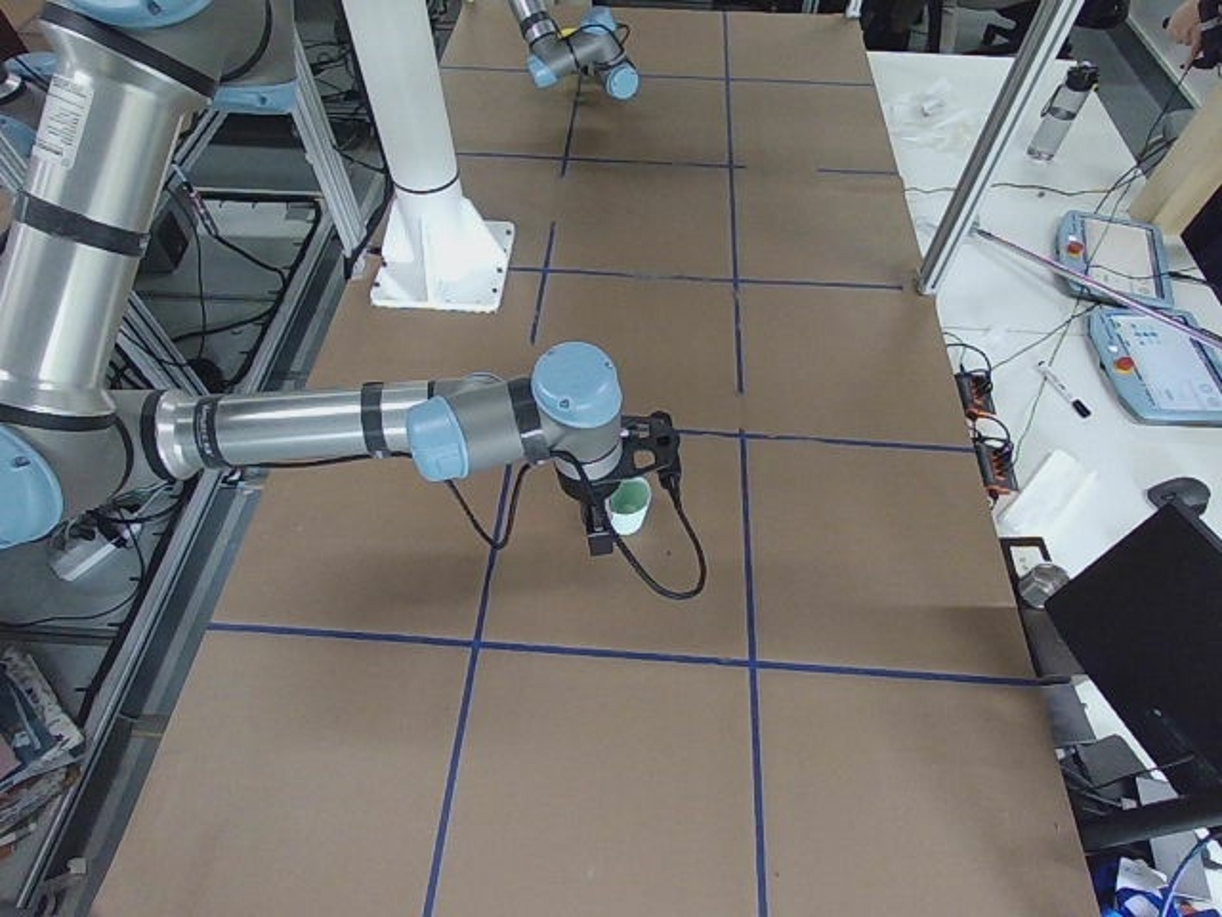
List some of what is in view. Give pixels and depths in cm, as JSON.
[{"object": "black monitor", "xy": [1144, 618], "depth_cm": 82.4}, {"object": "aluminium frame post", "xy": [1051, 33], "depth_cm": 101.5}, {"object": "clear water bottle", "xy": [1062, 107], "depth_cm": 181.7}, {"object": "long reacher grabber stick", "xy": [1154, 308], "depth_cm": 152.1}, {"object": "white pedestal column with base", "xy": [442, 253], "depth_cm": 138.3}]
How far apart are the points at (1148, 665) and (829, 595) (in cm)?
38.6
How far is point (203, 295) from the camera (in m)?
2.481
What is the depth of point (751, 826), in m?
0.890
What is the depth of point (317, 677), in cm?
99.7
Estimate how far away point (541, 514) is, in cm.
114.7
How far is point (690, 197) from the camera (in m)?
1.631
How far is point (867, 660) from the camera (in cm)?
101.1
